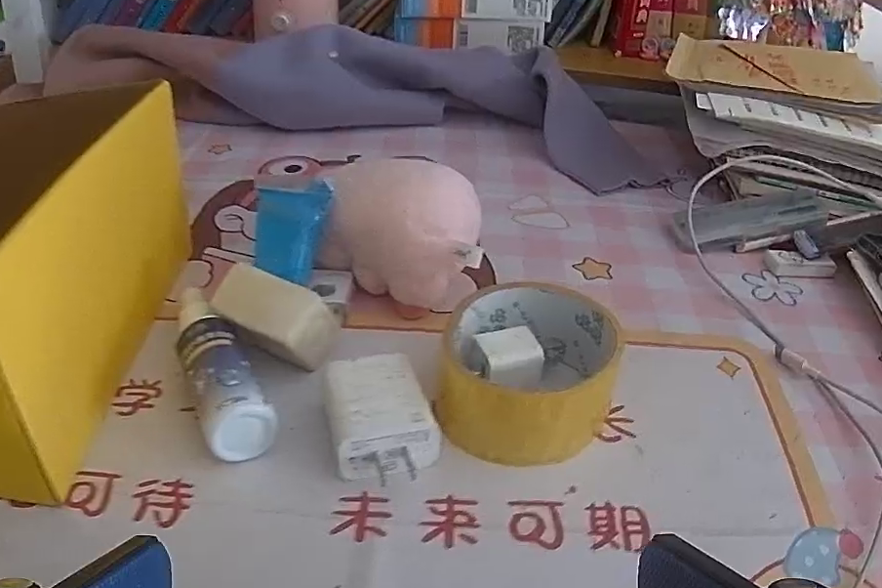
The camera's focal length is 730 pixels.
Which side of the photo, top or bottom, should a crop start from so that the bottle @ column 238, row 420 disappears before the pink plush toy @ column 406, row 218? bottom
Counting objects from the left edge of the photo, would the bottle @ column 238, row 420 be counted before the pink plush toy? yes
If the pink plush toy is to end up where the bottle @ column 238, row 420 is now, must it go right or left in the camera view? left
